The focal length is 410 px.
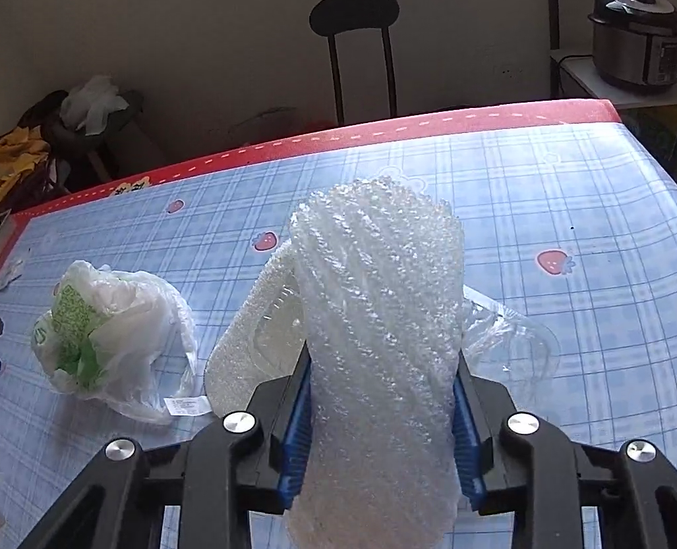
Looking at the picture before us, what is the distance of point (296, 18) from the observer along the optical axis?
103.3 centimetres

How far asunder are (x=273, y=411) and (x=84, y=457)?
36.1cm

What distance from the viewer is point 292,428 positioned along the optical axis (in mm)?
85

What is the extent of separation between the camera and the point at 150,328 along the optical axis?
0.339 meters

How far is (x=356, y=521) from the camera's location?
0.100 meters

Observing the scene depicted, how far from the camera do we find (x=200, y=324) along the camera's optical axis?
0.369 metres

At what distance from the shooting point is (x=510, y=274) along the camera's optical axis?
0.974ft

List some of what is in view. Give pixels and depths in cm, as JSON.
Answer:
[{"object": "black stool", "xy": [354, 12], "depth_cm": 86.9}, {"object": "rice cooker", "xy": [638, 35], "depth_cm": 66.1}]

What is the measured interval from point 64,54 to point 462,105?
1467mm

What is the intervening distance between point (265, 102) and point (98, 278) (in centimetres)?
110.3

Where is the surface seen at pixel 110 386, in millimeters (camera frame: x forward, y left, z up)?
(324, 212, -106)

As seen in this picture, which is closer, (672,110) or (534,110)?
(534,110)

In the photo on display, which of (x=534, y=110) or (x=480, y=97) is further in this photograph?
(x=480, y=97)

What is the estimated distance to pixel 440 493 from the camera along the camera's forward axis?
0.097 meters

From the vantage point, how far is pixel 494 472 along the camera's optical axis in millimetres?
68

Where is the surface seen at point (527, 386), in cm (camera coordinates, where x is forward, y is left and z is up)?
(24.1, -12.3, -7.6)

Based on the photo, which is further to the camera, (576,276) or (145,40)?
(145,40)

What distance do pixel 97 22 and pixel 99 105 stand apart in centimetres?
33.5
